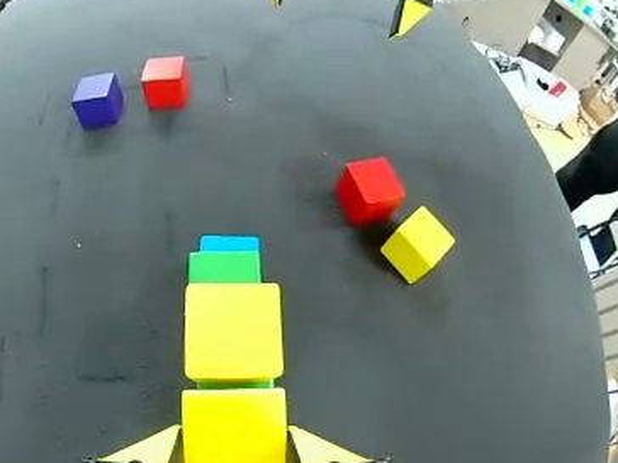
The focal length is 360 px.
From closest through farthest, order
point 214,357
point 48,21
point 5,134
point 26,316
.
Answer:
point 214,357 < point 26,316 < point 5,134 < point 48,21

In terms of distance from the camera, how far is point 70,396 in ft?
0.504

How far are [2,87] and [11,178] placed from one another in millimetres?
150

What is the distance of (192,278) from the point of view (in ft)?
0.474

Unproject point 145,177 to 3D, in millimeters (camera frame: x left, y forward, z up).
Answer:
(110, 227, 41)

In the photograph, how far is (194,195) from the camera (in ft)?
0.745

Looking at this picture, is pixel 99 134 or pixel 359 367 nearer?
pixel 359 367

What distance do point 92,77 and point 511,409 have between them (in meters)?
0.400

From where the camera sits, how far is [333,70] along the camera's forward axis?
12.43 inches

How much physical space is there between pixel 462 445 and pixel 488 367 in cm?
5.6

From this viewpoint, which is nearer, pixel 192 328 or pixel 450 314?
pixel 192 328

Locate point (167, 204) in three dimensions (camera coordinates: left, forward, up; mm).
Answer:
(91, 221, 20)

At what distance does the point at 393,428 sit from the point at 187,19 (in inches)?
16.34

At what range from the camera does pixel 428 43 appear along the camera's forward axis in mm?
386

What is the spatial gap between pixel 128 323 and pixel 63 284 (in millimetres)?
53

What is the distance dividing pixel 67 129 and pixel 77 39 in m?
0.156

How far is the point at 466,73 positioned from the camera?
0.373m

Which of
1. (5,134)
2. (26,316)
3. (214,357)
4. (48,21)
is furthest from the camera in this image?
(48,21)

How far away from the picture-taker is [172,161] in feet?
0.776

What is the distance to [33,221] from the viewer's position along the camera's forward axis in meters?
0.196

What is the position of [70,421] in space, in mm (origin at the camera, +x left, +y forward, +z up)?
(132, 147, -105)

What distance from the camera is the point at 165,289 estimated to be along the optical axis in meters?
0.195
